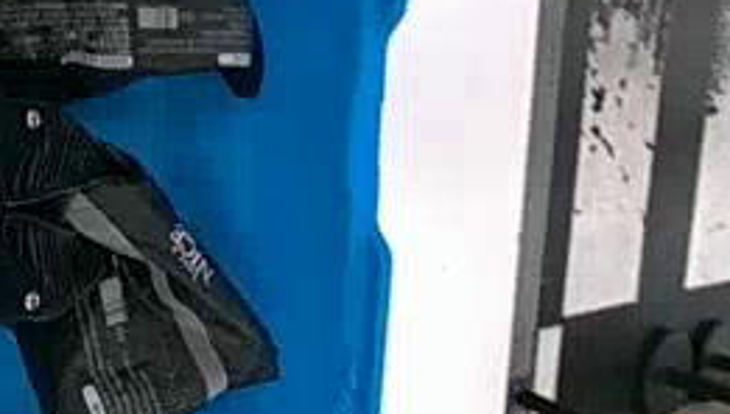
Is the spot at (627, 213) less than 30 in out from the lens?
Nope.
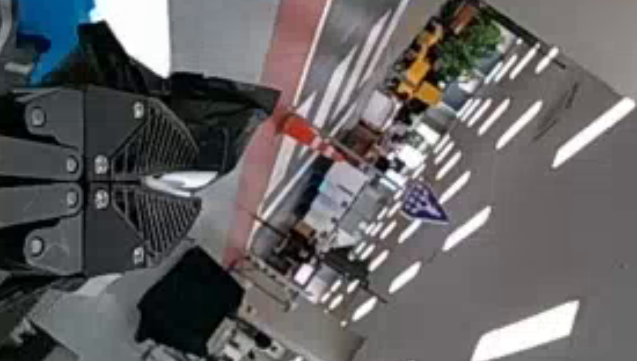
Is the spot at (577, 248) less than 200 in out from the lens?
Yep.
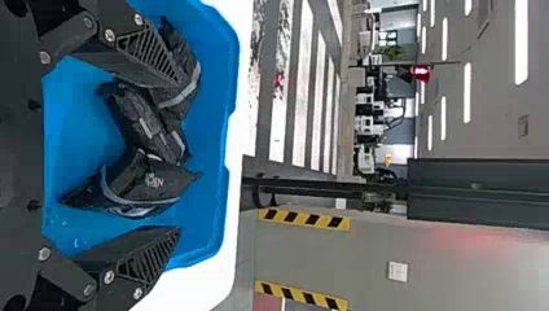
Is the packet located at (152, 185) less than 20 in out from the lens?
Yep.
